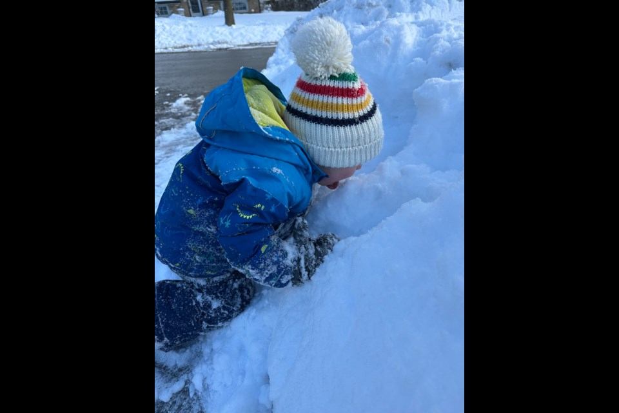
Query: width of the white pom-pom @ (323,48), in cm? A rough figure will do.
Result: 11 centimetres
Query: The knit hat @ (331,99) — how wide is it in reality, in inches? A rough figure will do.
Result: 7 inches
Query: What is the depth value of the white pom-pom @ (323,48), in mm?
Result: 765 millimetres
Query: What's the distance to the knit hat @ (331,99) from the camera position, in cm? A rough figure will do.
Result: 79 centimetres
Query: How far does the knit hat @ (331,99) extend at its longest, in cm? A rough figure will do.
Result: 29 centimetres
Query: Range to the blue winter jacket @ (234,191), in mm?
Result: 741 millimetres
